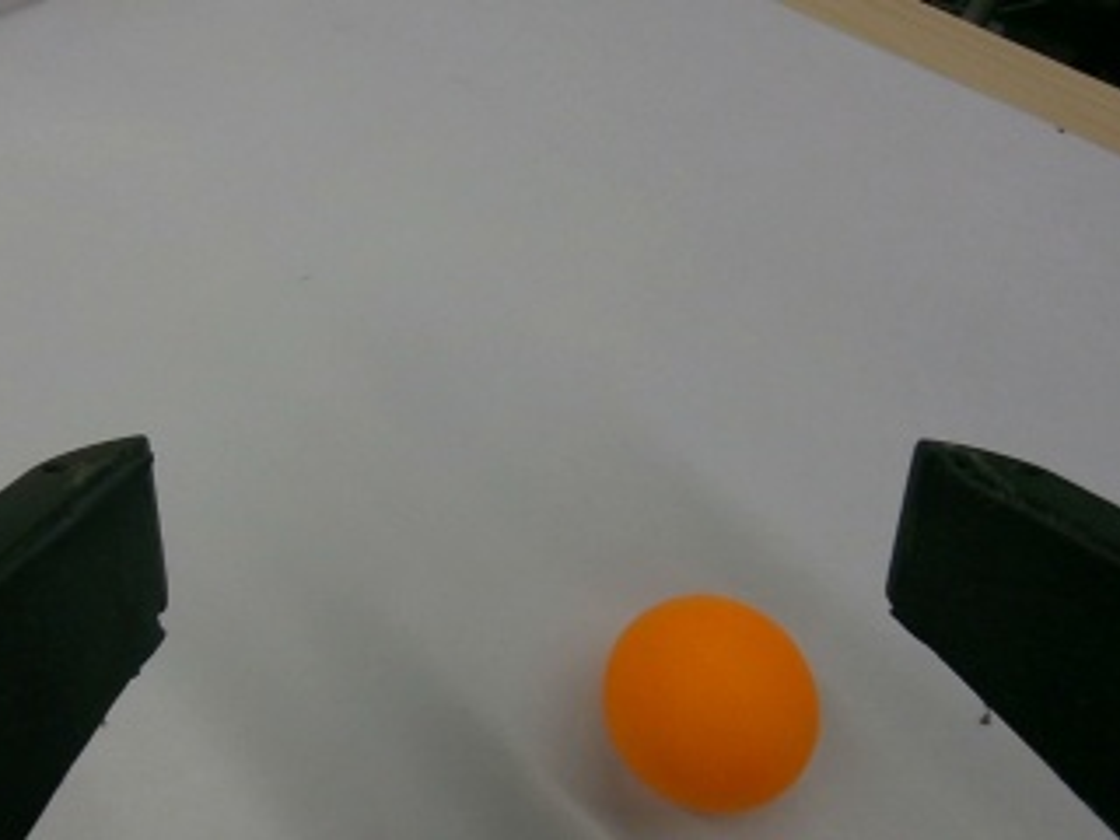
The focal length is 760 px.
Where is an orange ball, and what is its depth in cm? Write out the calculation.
Pixel: (712, 691)
Edges: (607, 703), (817, 703)
Apparent size = 817 - 607 = 210 px
Real size ~ 3.8 cm
Depth = focal length * real size / apparent size = 760 * 3.8 / 210 = 13.8 cm
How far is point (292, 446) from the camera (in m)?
0.195
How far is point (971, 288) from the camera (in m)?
0.237
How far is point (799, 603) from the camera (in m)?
0.180
